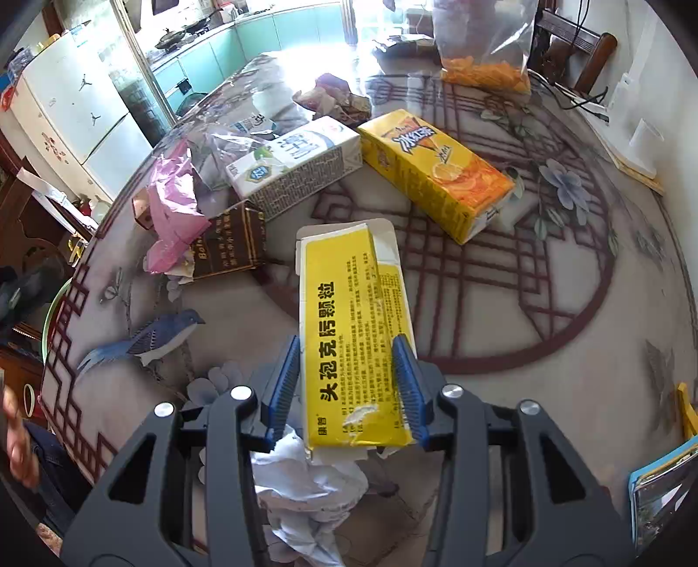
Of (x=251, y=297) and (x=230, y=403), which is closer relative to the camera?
(x=230, y=403)

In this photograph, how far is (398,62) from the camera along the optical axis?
0.371 metres

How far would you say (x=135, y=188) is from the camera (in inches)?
11.39

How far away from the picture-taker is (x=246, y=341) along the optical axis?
17.1 centimetres

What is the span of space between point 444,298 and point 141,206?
31.4cm

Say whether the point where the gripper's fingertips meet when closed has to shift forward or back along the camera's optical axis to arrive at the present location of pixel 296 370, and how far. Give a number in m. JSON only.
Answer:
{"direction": "back", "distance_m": 0.028}

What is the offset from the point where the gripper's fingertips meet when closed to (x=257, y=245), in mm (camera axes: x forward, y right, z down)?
(51, -64, -56)

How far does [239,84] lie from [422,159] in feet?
1.496

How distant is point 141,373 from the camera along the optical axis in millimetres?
165

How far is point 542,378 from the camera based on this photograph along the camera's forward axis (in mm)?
135

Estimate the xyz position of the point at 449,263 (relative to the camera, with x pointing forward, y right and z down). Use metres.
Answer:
(0.182, 0.073, -0.007)

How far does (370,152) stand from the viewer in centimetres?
22.0

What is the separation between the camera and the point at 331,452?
9.1 cm

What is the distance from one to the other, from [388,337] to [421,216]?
12.5 cm

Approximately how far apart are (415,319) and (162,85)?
221.4 cm

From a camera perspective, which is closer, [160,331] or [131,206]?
[160,331]

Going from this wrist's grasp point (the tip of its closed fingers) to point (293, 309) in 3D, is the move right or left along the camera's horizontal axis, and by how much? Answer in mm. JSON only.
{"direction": "left", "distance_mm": 37}

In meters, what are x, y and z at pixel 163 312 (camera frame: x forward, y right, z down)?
(0.190, -0.157, 0.033)

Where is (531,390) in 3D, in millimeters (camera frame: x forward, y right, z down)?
(133, 121, 77)

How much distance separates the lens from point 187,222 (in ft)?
0.552

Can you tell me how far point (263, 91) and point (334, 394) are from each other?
461 millimetres

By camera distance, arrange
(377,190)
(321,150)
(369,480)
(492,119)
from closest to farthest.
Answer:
(369,480), (321,150), (377,190), (492,119)

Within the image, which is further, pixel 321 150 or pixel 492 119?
pixel 492 119

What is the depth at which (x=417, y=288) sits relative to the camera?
17.6 cm

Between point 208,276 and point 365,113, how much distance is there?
0.228 m

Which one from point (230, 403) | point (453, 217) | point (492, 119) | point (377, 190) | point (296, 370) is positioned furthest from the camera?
point (492, 119)

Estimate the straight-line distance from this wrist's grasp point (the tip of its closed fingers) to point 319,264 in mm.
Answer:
44
